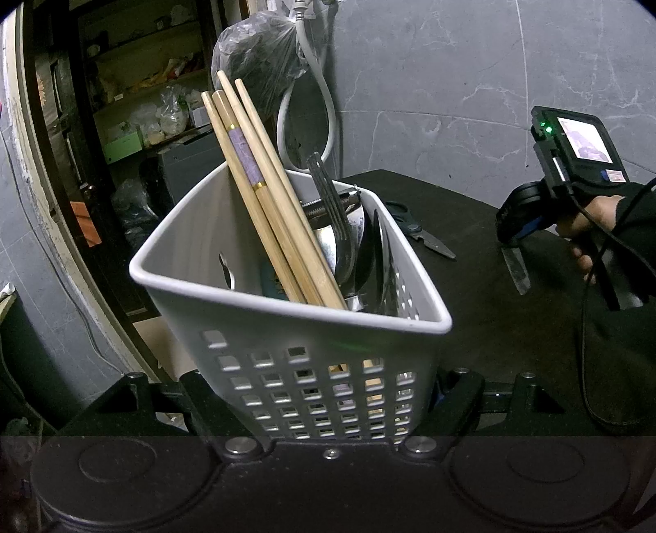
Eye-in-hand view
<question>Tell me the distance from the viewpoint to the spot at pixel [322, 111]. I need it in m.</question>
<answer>~0.722 meters.</answer>
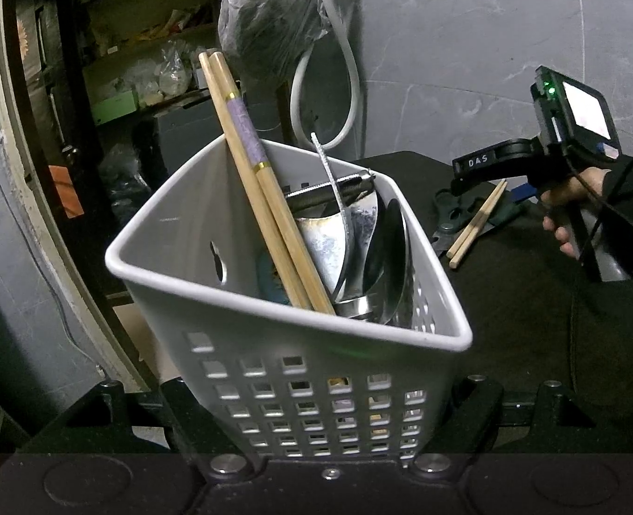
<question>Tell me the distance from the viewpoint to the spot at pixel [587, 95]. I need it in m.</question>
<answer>~0.229 meters.</answer>
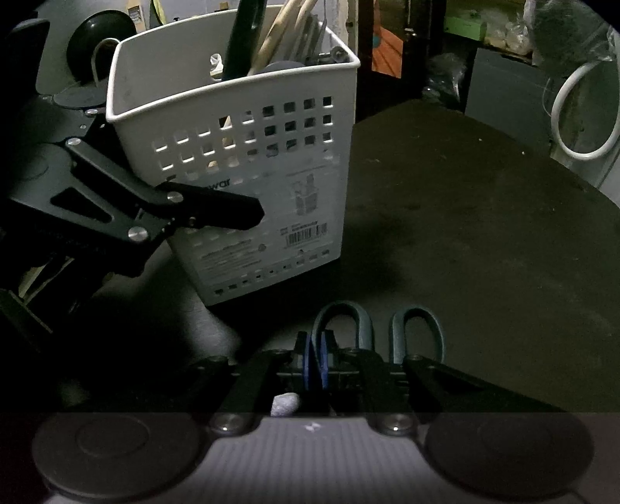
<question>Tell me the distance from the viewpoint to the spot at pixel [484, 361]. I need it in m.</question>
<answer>~0.170 meters.</answer>
